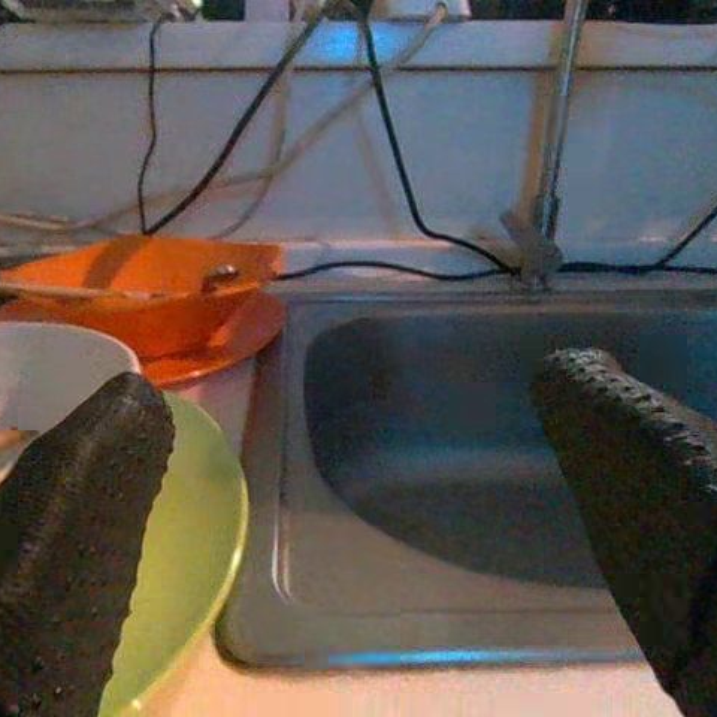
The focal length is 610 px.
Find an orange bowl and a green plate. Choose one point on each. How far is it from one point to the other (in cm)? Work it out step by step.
Orange bowl: pixel (174, 321), depth: about 37.9 cm
Green plate: pixel (193, 545), depth: about 22.2 cm
Difference across the image: about 10.0 cm
Depth difference = 37.9 - 22.2 = 15.7 cm
Distance = sqrt(difference across the image^2 + depth difference^2) = sqrt(10.0^2 + 15.7^2) = 18.6 cm
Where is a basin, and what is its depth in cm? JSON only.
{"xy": [383, 560], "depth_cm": 23.1}
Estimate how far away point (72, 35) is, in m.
0.490
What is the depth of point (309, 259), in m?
0.585
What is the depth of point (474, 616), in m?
0.204
